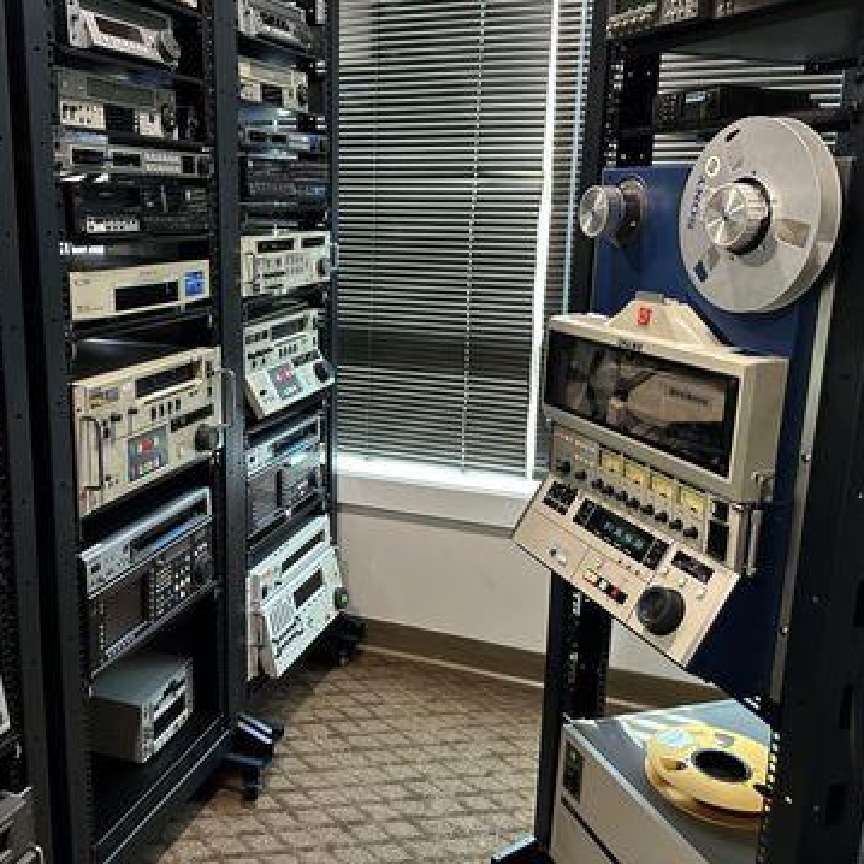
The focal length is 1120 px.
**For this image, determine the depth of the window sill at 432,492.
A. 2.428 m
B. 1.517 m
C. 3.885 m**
C. 3.885 m

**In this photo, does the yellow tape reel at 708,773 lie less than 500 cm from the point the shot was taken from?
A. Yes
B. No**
A. Yes

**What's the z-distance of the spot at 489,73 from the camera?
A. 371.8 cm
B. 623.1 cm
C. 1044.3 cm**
A. 371.8 cm

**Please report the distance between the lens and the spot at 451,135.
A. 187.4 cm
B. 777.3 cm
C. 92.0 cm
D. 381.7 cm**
D. 381.7 cm

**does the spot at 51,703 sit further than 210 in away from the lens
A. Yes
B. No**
B. No

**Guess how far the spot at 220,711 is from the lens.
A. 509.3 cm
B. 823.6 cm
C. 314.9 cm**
C. 314.9 cm

